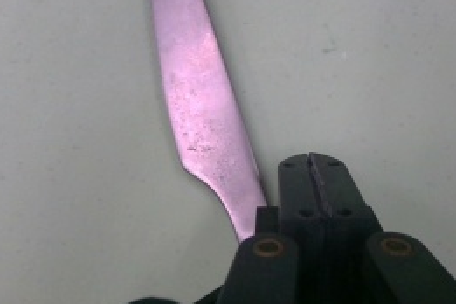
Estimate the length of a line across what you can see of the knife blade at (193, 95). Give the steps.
Physical size ≈ 2.1 cm
Edge pixels: (166, 104), (229, 84)
Size in pixels = √((229 − 166)² + (104 − 84)²) = 66 px
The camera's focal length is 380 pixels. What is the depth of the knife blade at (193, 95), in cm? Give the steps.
Distance = focal length × physical size ÷ size in pixels = 380 × 2.1 ÷ 66 = 12.1 cm
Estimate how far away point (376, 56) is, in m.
0.123
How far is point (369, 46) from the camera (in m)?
0.124
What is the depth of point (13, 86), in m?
0.119
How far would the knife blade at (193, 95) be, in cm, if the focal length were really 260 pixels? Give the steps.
Distance = focal length × physical size ÷ size in pixels = 260 × 2.1 ÷ 66 = 8.3 cm
